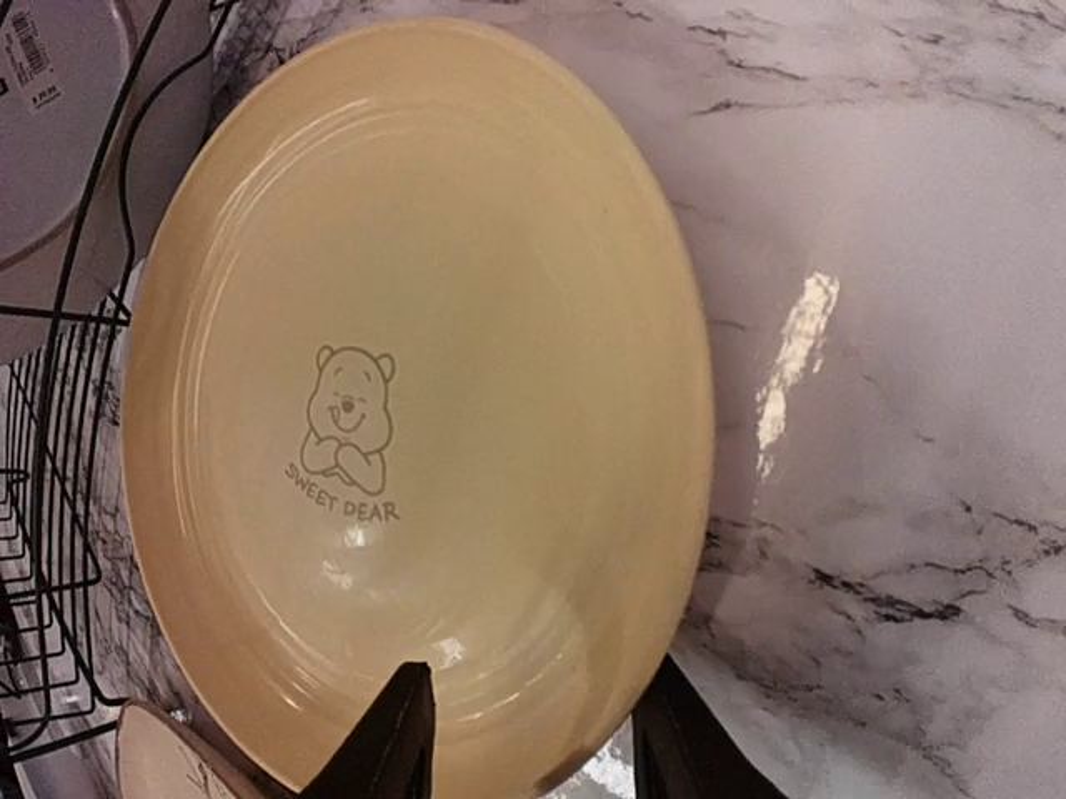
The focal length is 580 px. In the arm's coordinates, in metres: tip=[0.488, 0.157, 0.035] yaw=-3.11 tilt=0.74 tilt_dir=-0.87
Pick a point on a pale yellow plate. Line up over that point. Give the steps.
Pale yellow plate: at (417, 408)
Going straight down, the gripper lands at: (566, 657)
Offset right in the image: about -0.040 m
Offset up in the image: about 0.051 m
Image right, in the arm's axes = (cos(yaw), sin(yaw)) = (cos(-3.11), sin(-3.11)) = (-1.000, -0.032)
Image up, in the arm's axes = (-sin(yaw), cos(yaw)) = (0.032, -1.000)
Move = offset right * image right + offset up * image up = -0.040 * (-1.000, -0.032) + 0.051 * (0.032, -1.000) = (0.042, -0.050) m
New position = tip + move = (0.488, 0.157) + (0.042, -0.050) = (0.530, 0.107) m
Distance to move = sqrt(0.042^2 + (-0.050)^2) = 0.065 m
Lined up before the move (within 0.02 m)? 0.065 >= 0.02, so no
